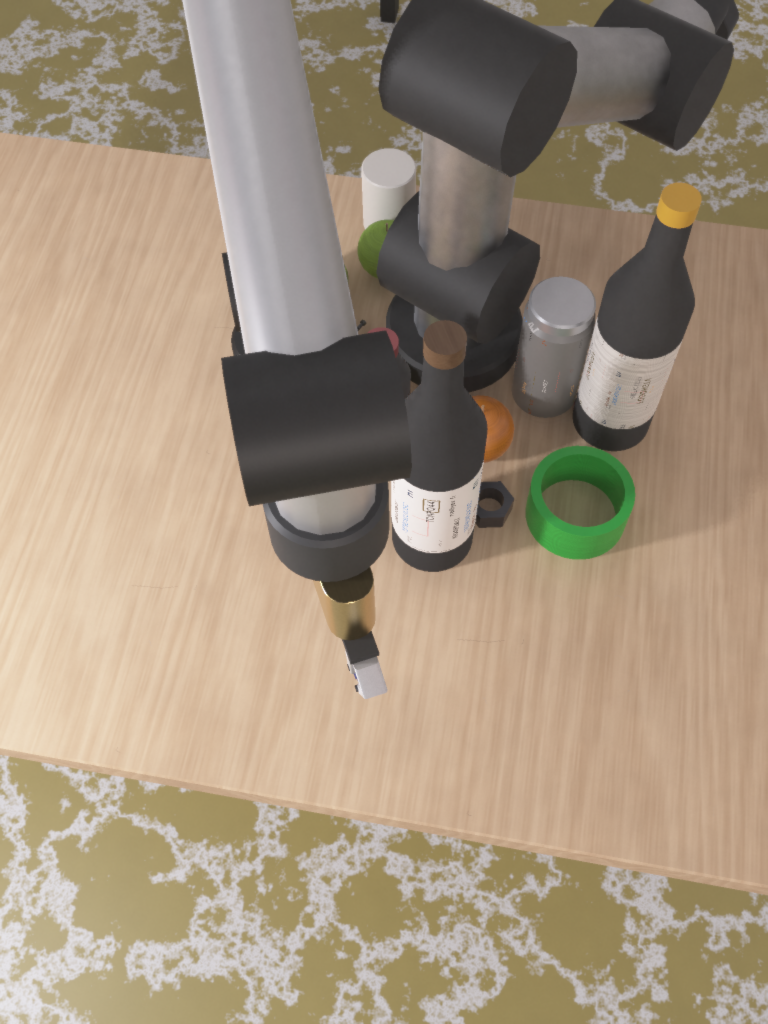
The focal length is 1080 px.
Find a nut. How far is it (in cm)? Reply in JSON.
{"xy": [498, 495], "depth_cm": 102.0}
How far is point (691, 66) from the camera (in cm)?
98.9
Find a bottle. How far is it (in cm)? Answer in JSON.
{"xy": [440, 459], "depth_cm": 82.6}
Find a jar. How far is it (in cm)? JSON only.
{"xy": [553, 346], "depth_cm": 96.7}
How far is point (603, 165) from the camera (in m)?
2.075
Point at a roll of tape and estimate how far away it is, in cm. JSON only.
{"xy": [589, 472], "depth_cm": 102.2}
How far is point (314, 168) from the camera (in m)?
0.542
